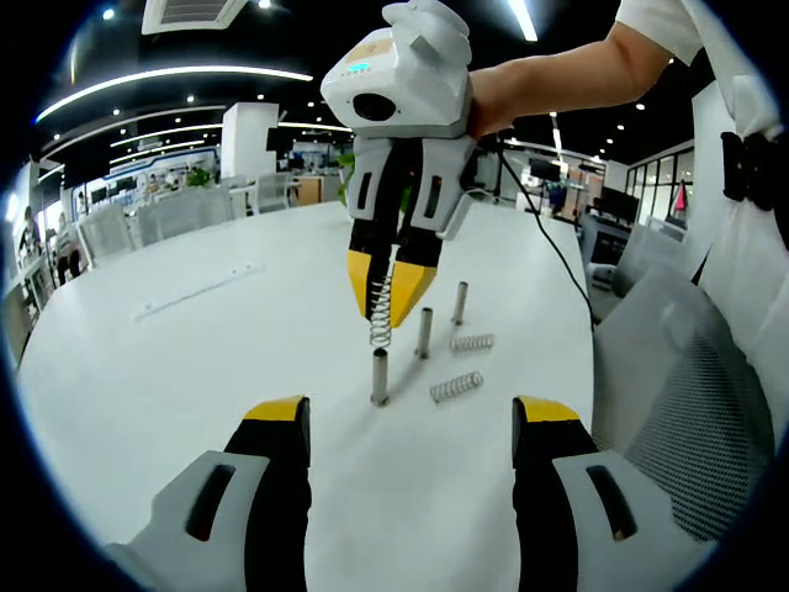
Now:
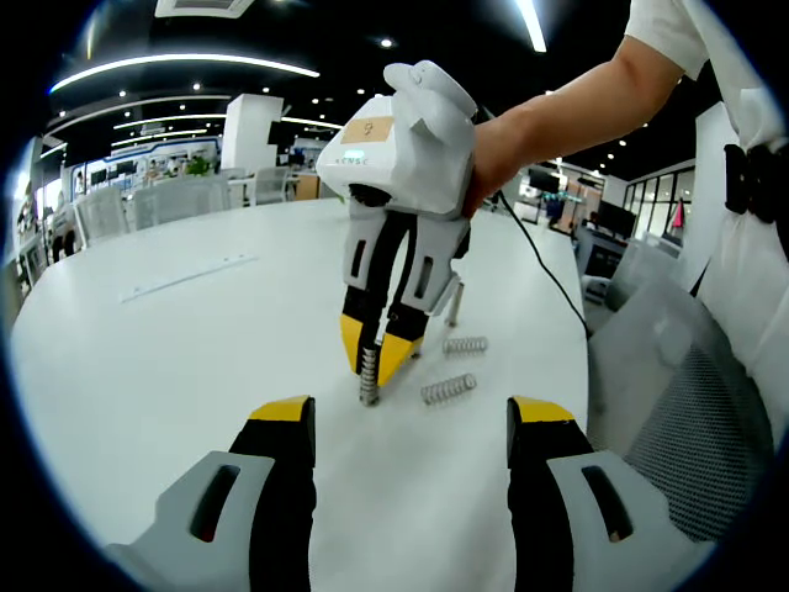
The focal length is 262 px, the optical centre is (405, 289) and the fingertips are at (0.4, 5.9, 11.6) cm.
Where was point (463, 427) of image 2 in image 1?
[471, 424]
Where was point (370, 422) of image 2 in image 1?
[380, 422]
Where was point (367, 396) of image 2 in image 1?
[378, 396]
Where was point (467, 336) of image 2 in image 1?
[474, 334]
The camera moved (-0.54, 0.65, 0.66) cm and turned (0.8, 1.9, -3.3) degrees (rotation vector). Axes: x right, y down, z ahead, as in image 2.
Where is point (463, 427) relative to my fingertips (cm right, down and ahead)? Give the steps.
In image 1: (471, 424)
Lens distortion: too large to triangulate
Depth ~ 19.2 cm
Right of the camera ~ 4.8 cm
Down from the camera ~ 11.6 cm
From the fingertips = (right, down, depth) - fingertips = (4.8, 11.6, 19.2) - (0.4, 5.9, 11.6) = (4.4, 5.7, 7.6) cm
Would closing now pinch that exact spot? no
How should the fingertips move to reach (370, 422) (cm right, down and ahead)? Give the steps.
In image 1: (380, 422)
Lens distortion: small
Corrected for the turn = (380, 422) rotated by (-0.8, -1.9, 3.3) degrees = (363, 425)
Shift in x = 363 - 370 = -7 px, too small to triangulate
Depth ~ 18.7 cm
Right of the camera ~ -2.8 cm
Down from the camera ~ 10.6 cm
From the fingertips = (right, down, depth) - fingertips = (-2.8, 10.6, 18.7) - (0.4, 5.9, 11.6) = (-3.2, 4.7, 7.1) cm
Would closing now pinch that exact spot? no
